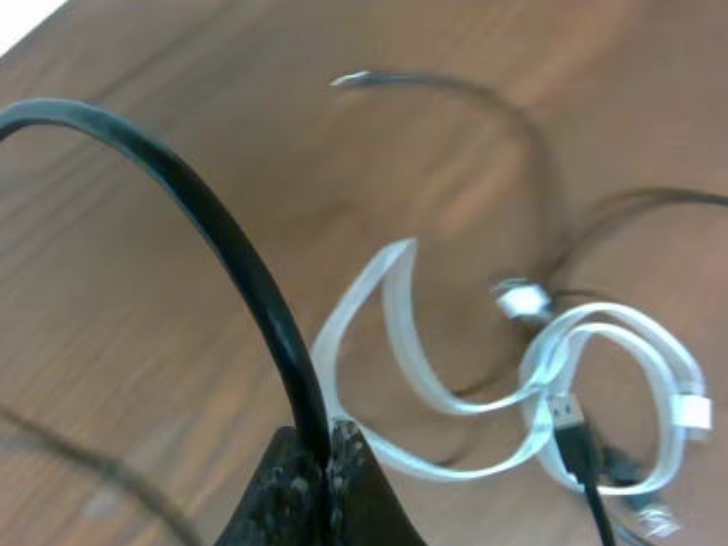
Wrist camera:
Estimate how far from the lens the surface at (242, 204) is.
37.0 cm.
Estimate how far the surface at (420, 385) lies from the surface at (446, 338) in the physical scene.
3.3 cm.
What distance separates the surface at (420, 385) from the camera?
33.2 cm.
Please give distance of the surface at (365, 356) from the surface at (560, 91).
22.4 cm.
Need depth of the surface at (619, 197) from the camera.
36.7 cm.
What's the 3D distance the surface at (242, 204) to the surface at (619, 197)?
24.2 cm.
